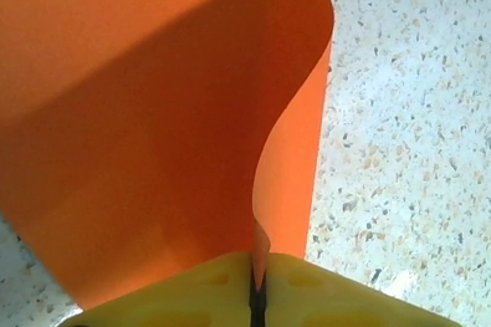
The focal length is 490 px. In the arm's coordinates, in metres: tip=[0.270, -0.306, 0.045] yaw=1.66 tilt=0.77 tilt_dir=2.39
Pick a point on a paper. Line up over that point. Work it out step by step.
Paper: at (103, 87)
Where the gripper would land: (179, 237)
Gap right in the picture ≈ -0.020 m
Gap up in the picture ≈ 0.037 m
Picture right, in the arm's axes = (cos(yaw), sin(yaw)) = (cos(1.66), sin(1.66)) = (-0.089, 0.996)
Picture up, in the arm's axes = (-sin(yaw), cos(yaw)) = (-0.996, -0.089)
Move = gap right × picture right + gap up × picture up = -0.020 × (-0.089, 0.996) + 0.037 × (-0.996, -0.089) = (-0.035, -0.023) m
Goal = tip + move = (0.270, -0.306) + (-0.035, -0.023) = (0.235, -0.329) m
Length of the move = √((-0.035)² + (-0.023)²) = 0.042 m
Already lined up (within 0.02 m)? 0.042 ≥ 0.02, so no
